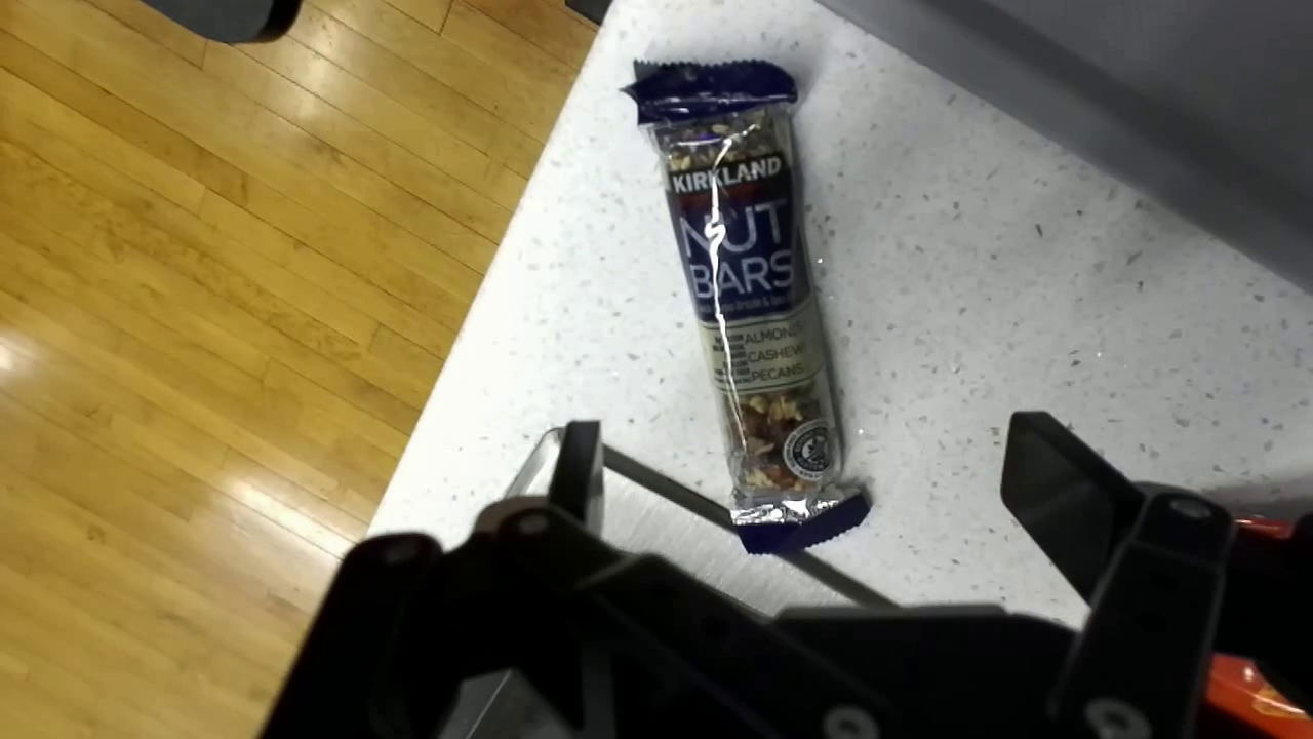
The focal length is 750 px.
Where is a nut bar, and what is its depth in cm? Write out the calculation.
Location: (753, 309)
Edges: (703, 63), (823, 541)
Size in pixels = √((823 − 703)² + (541 − 63)²) = 493 px
Actual size ≈ 15.5 cm
Depth = focal length × actual size ÷ size in pixels = 750 × 15.5 ÷ 493 = 23.6 cm
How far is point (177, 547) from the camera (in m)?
1.649
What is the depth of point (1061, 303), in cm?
22.0
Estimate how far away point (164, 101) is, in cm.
121.4
